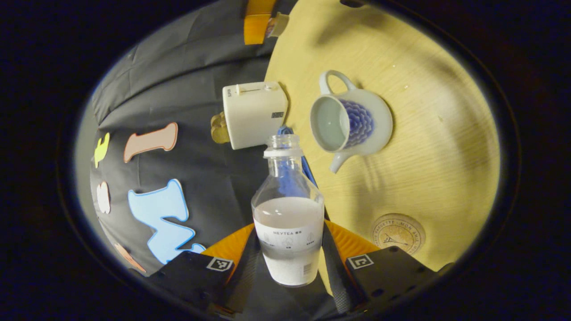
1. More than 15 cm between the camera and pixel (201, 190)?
yep
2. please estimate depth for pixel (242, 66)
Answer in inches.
The camera is 14.6 in from pixel (242, 66).
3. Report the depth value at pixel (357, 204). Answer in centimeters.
The depth is 20.9 cm.
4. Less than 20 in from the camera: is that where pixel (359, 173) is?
yep
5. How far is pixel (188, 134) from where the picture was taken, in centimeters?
Looks like 39.2 cm.
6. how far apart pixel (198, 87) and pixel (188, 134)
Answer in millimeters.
Estimated: 188 mm.
